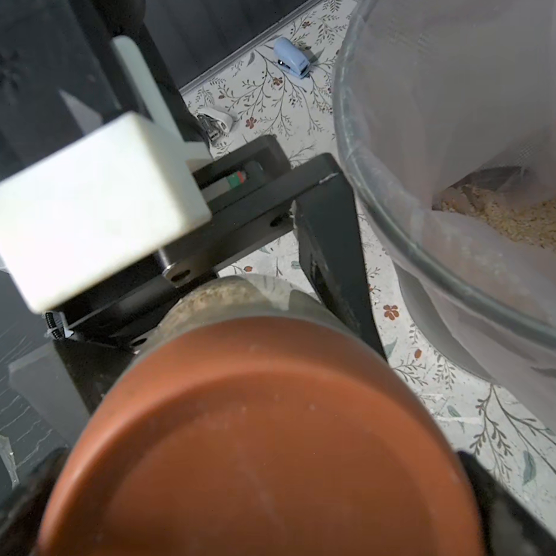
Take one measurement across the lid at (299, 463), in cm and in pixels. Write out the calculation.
True size ≈ 6.2 cm
Edges: (66, 465), (458, 463)
Size in the image = √((458 - 66)² + (465 - 463)²) = 392 px
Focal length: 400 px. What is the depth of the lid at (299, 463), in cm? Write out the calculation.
Depth = focal length · true size / size in the image = 400 · 6.2 / 392 = 6.3 cm
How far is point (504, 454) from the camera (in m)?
0.36
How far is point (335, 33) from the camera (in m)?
0.61
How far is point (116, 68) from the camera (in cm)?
6.1
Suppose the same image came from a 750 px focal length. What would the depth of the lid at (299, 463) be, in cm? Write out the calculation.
Depth = focal length · true size / size in the image = 750 · 6.2 / 392 = 11.9 cm
